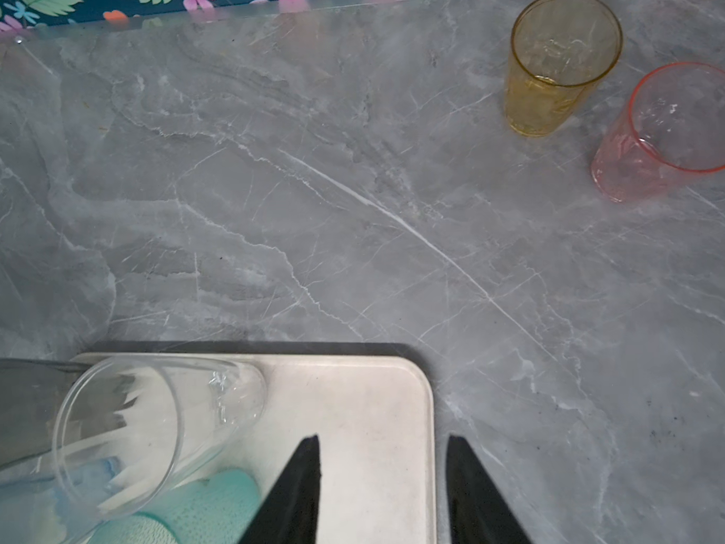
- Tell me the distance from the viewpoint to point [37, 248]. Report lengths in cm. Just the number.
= 43.0
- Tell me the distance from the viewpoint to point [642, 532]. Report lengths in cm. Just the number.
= 28.0
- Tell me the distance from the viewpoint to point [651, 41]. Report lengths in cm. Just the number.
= 34.3
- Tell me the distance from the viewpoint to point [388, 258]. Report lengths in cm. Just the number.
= 35.4
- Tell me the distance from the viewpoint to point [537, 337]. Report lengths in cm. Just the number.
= 31.7
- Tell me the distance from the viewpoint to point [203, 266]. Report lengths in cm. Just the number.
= 38.9
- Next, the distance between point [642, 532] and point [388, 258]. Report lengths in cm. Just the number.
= 29.3
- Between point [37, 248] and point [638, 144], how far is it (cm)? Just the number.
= 61.0
